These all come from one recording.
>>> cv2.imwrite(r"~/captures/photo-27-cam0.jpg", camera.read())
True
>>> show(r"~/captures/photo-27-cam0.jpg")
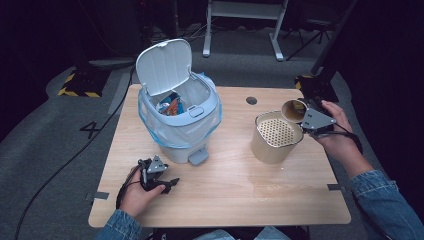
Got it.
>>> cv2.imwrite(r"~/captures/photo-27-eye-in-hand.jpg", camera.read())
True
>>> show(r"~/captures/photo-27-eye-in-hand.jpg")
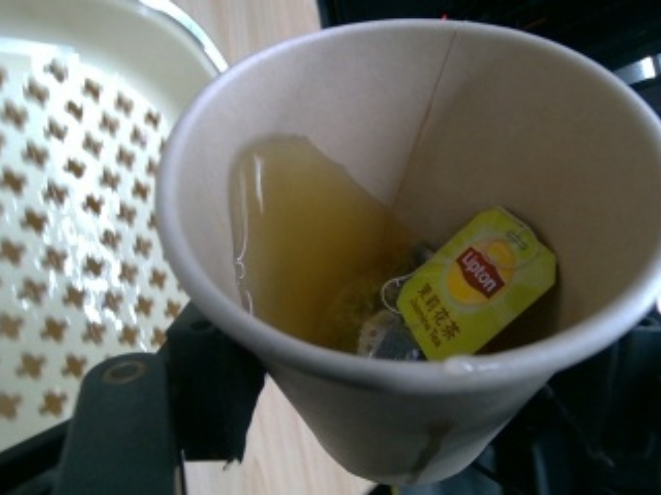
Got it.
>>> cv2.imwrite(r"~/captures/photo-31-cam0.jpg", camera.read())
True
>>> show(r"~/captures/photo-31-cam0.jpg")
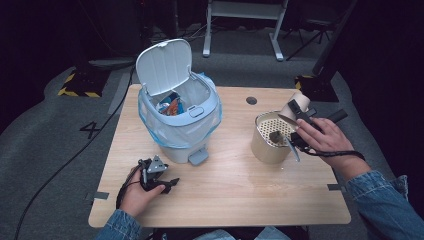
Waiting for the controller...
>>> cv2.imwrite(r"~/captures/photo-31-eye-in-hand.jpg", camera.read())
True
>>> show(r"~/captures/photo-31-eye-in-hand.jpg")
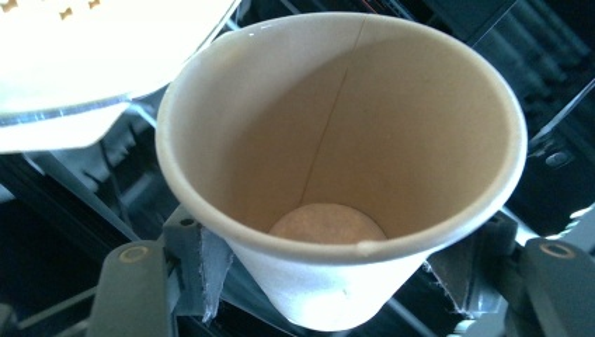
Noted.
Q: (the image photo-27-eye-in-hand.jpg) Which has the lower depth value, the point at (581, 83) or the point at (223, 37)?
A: That's the point at (581, 83).
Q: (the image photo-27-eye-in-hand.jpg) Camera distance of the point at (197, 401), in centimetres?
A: Looks like 7 centimetres.
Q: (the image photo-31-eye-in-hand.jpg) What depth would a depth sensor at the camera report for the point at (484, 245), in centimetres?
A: 7 centimetres, roughly.
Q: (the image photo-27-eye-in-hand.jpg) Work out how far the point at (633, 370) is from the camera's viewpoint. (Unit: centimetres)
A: Its depth is about 7 centimetres.
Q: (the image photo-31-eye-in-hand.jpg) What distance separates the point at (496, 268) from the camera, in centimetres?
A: The depth is 7 centimetres.
